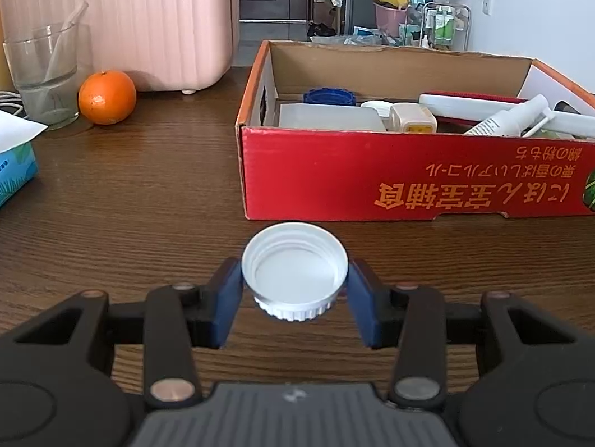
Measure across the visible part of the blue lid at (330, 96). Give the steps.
Actual span: about 5.5 cm
Edges: (304, 95), (354, 97)
Span in pixels = sqrt((354 - 304)^2 + (97 - 95)^2) = 50 px
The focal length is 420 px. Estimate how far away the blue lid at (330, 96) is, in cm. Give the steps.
Distance from the camera = focal length * actual span / span in pixels = 420 * 5.5 / 50 = 46.2 cm
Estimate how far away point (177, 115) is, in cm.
44.6
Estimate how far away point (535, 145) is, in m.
0.255
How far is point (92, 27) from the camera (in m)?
0.437
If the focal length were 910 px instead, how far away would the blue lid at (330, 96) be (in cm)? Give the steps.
Distance from the camera = focal length * actual span / span in pixels = 910 * 5.5 / 50 = 100.1 cm
